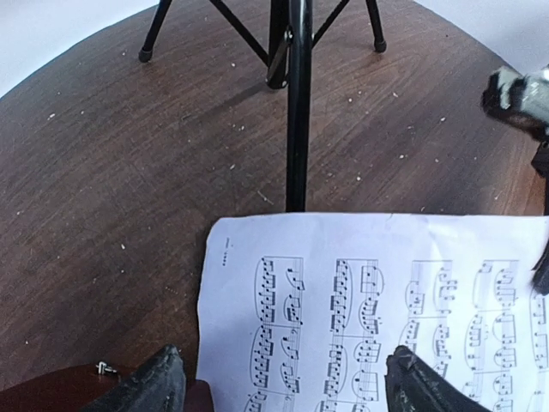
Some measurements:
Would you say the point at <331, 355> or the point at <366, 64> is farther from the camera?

It's the point at <366, 64>.

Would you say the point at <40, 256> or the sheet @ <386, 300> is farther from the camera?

It's the point at <40, 256>.

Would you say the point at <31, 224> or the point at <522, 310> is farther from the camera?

It's the point at <31, 224>.

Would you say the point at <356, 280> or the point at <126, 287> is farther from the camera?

It's the point at <126, 287>.

